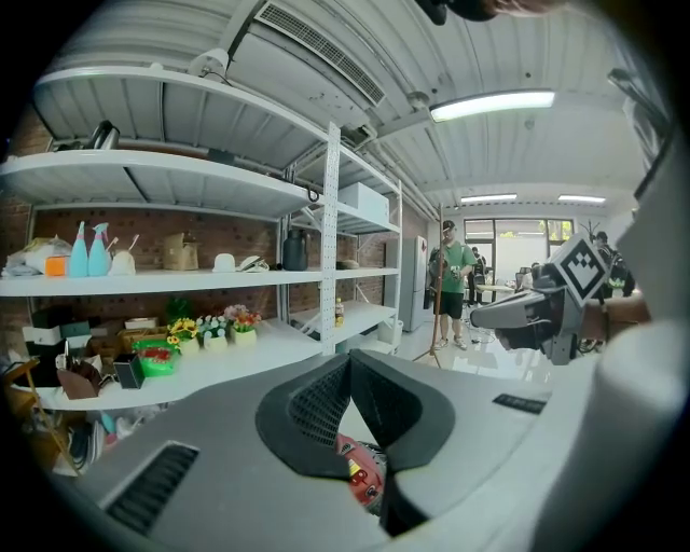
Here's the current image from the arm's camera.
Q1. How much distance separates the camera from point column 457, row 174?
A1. 2533 mm

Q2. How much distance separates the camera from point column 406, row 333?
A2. 2380 mm

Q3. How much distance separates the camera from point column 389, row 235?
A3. 2837 mm

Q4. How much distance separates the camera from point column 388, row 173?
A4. 2190 mm

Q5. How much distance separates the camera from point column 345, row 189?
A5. 1246 mm

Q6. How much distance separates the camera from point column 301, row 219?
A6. 1301 mm

